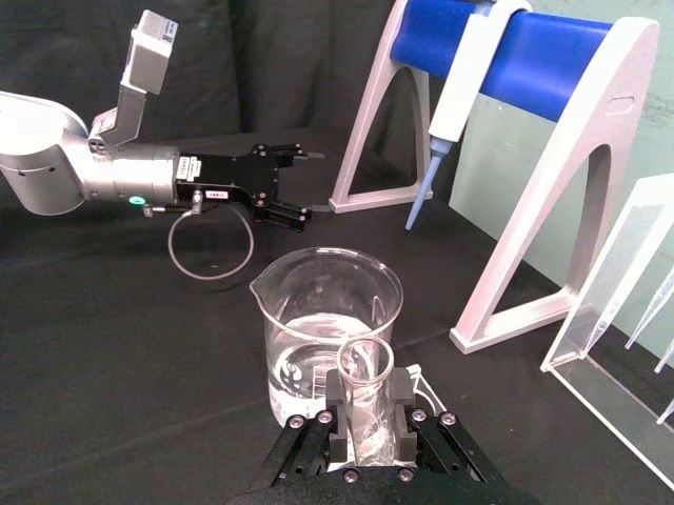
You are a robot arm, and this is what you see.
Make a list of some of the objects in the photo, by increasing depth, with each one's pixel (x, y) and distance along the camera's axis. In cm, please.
glass beaker: [311, 301], 32.6 cm
white and blue pipette: [484, 28], 33.5 cm

